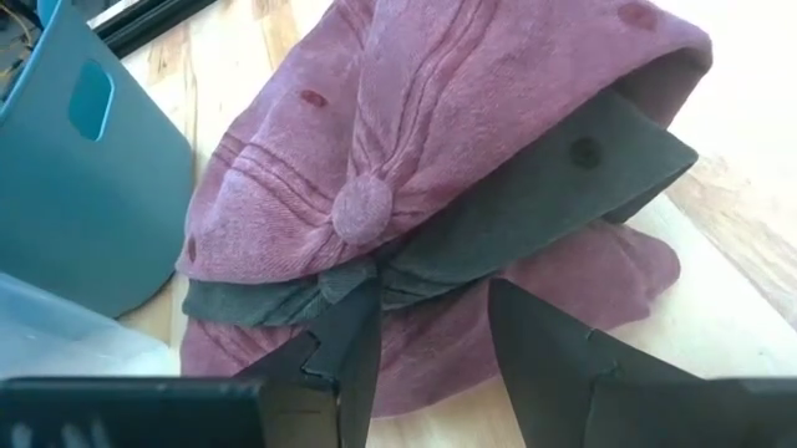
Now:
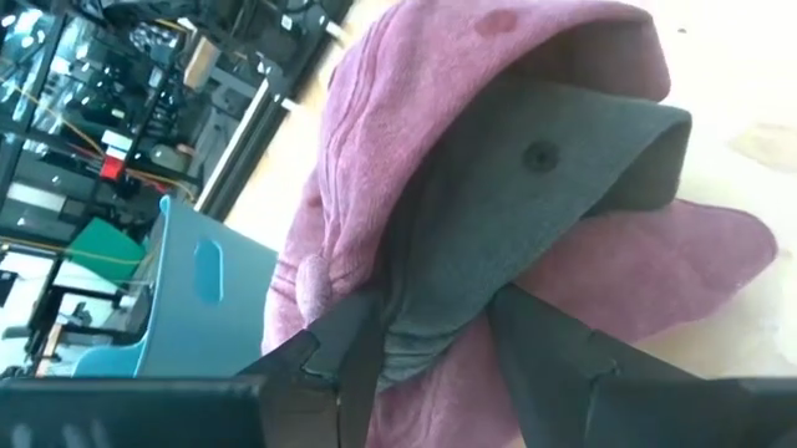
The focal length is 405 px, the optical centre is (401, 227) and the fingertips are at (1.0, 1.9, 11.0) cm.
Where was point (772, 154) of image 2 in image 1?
[681, 197]
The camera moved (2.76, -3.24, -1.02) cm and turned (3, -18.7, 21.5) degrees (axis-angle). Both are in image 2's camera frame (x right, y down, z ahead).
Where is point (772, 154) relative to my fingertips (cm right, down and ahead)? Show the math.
In image 1: (681, 197)
Lens distortion: small
With the camera's turn undone = (681, 197) rotated by (-3, 18.7, -21.5) degrees = (893, 46)
Parallax in x = 893 - 772 = 121 px
Pixels from centre = 893 - 401 = 492 px
Depth = (focal length * move right - pixels from centre * move ahead) / parallax = (405 * 2.76 - 492 * (-1.02)) / 121 = (1117.8 - (-501.84)) / 121 = 1619.64 / 121 = 13.4 cm
Right of the camera ~ 12.5 cm
Down from the camera ~ -2.5 cm
Offset = (right, down, depth) - fingertips = (12.5, -2.5, 13.4) - (1.0, 1.9, 11.0) = (11.5, -4.4, 2.4) cm
Between the fingers? no
